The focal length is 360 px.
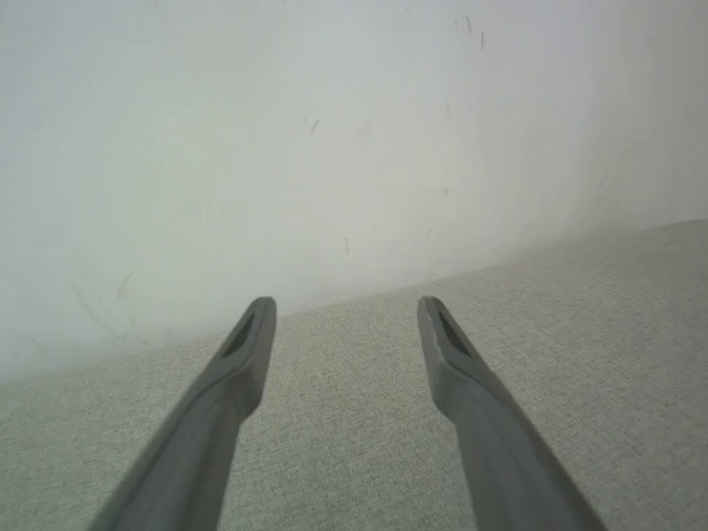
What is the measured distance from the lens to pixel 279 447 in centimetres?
17.9

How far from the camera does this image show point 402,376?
0.691 ft

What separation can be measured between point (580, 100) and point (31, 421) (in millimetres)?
601

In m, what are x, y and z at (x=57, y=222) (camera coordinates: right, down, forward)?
(-0.250, -0.036, 0.302)

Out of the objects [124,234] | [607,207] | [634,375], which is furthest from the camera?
[607,207]

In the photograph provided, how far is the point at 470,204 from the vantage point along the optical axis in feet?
1.46

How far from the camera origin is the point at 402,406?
0.19 m

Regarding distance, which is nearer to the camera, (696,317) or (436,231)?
(696,317)

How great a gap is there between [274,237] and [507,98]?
297 mm

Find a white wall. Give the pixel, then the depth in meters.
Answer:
(259, 148), 0.329 meters

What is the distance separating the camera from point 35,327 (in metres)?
0.33

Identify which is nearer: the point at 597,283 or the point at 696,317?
the point at 696,317

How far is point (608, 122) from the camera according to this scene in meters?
0.46

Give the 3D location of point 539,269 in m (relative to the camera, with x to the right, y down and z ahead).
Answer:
(0.159, 0.004, 0.308)

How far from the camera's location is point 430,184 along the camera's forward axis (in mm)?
411

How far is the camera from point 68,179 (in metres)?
0.29

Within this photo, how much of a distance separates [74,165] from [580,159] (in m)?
0.56

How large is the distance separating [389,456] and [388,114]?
0.995 ft
